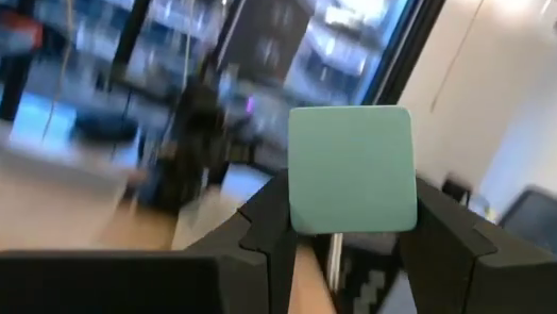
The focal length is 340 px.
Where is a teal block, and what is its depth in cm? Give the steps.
Location: (351, 153)
Opposite edges: (350, 106), (354, 231)
Span in the image = sqrt((354 - 350)^2 + (231 - 106)^2) = 125 px
Actual span ≈ 3.0 cm
Distance = focal length * actual span / span in the image = 340 * 3.0 / 125 = 8.2 cm
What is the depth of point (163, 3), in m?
3.112
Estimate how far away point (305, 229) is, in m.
0.081
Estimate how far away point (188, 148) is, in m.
0.567
